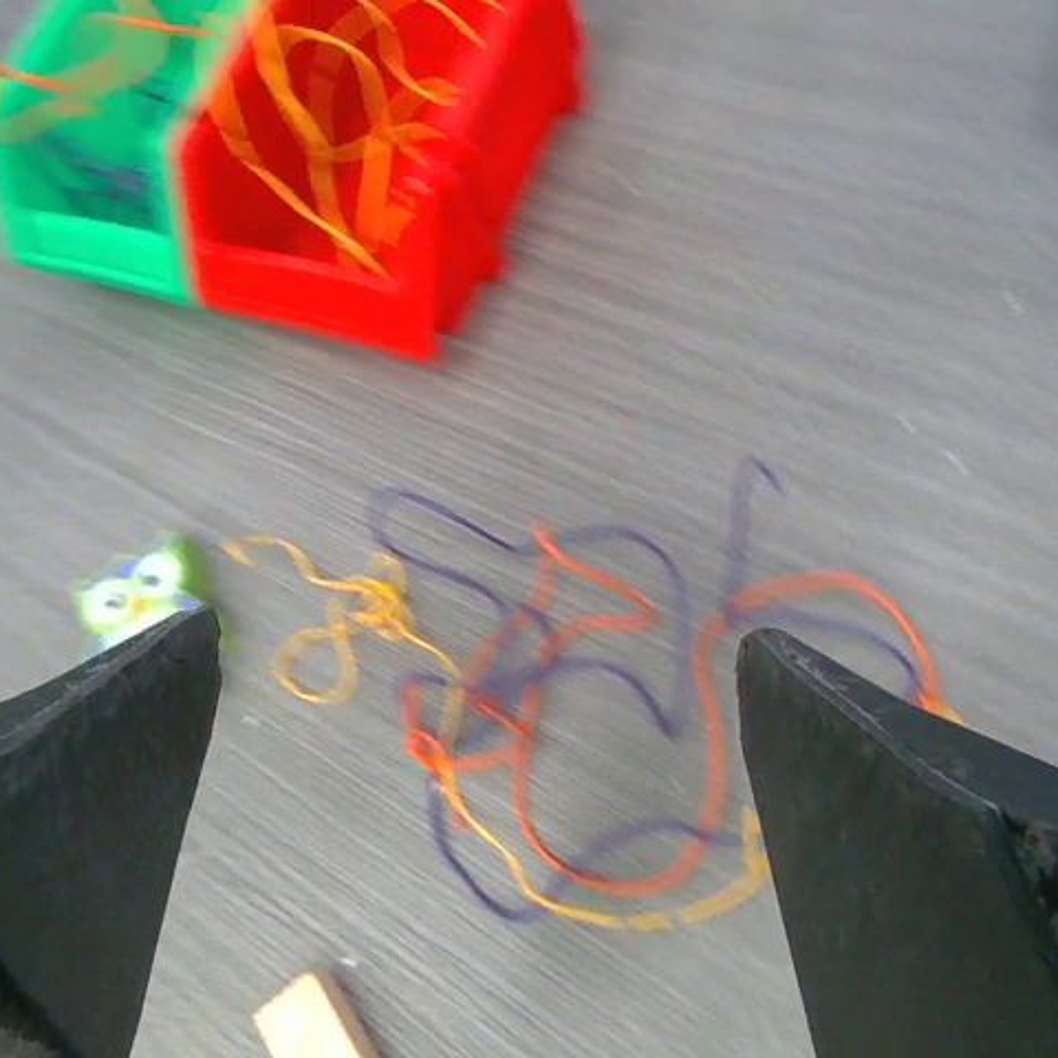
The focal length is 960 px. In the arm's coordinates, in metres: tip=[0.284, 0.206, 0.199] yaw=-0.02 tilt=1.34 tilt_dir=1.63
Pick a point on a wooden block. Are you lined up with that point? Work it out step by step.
Wooden block: at (314, 1015)
Spot straight below the gripper: (658, 818)
Error right in the picture ≈ -0.111 m
Error up in the picture ≈ -0.058 m
Picture right, in the arm's axes = (cos(yaw), sin(yaw)) = (cos(-0.02), sin(-0.02)) = (1.000, -0.020)
Picture up, in the arm's axes = (-sin(yaw), cos(yaw)) = (0.020, 1.000)
Move = error right · picture right + error up · picture up = -0.111 · (1.000, -0.020) + (-0.058) · (0.020, 1.000) = (-0.112, -0.056) m
Goal = tip + move = (0.284, 0.206) + (-0.112, -0.056) = (0.172, 0.150) m
Distance to move = √((-0.112)² + (-0.056)²) = 0.125 m
Lined up (within 0.02 m)? 0.125 ≥ 0.02, so no
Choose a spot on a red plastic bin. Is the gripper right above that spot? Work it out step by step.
Red plastic bin: at (276, 276)
Spot straight below the gripper: (658, 818)
Error right in the picture ≈ -0.130 m
Error up in the picture ≈ 0.206 m
Picture right, in the arm's axes = (cos(yaw), sin(yaw)) = (cos(-0.02), sin(-0.02)) = (1.000, -0.020)
Picture up, in the arm's axes = (-sin(yaw), cos(yaw)) = (0.020, 1.000)
Move = error right · picture right + error up · picture up = -0.130 · (1.000, -0.020) + 0.206 · (0.020, 1.000) = (-0.126, 0.209) m
Goal = tip + move = (0.284, 0.206) + (-0.126, 0.209) = (0.158, 0.415) m
Distance to move = √((-0.126)² + 0.209²) = 0.244 m
Lined up (within 0.02 m)? 0.244 ≥ 0.02, so no
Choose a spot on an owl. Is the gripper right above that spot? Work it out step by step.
Owl: at (153, 585)
Spot straight below the gripper: (658, 818)
Error right in the picture ≈ -0.190 m
Error up in the picture ≈ 0.093 m
Picture right, in the arm's axes = (cos(yaw), sin(yaw)) = (cos(-0.02), sin(-0.02)) = (1.000, -0.020)
Picture up, in the arm's axes = (-sin(yaw), cos(yaw)) = (0.020, 1.000)
Move = error right · picture right + error up · picture up = -0.190 · (1.000, -0.020) + 0.093 · (0.020, 1.000) = (-0.188, 0.097) m
Goal = tip + move = (0.284, 0.206) + (-0.188, 0.097) = (0.096, 0.303) m
Distance to move = √((-0.188)² + 0.097²) = 0.212 m
Lined up (within 0.02 m)? 0.212 ≥ 0.02, so no
